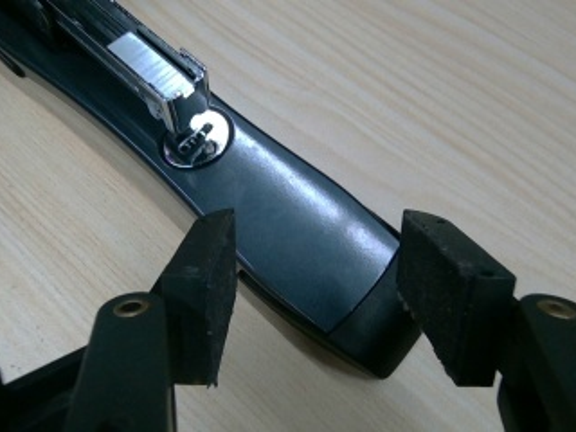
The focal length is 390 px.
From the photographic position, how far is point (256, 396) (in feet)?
0.436

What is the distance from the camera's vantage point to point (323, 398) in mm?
135

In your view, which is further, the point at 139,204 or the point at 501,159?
the point at 501,159

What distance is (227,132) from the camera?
0.495ft

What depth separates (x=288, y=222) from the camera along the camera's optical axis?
142 millimetres

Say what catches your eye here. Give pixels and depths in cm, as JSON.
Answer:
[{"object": "silver staple channel", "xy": [153, 72], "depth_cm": 12.4}]

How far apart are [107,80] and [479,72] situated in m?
0.170

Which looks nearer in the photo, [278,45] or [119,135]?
[119,135]

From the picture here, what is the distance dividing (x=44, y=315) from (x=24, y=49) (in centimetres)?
10.7

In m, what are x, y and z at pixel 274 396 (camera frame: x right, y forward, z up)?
(-0.005, 0.134, -0.062)

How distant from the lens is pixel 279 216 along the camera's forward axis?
142mm

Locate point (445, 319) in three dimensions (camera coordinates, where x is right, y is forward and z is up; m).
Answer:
(0.031, 0.077, -0.020)

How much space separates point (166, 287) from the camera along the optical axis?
6.8 centimetres

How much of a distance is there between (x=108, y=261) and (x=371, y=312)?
9.7 cm

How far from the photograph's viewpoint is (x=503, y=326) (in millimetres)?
70

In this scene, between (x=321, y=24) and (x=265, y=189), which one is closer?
(x=265, y=189)

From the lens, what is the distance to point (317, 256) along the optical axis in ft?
0.452

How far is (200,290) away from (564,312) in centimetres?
6.2
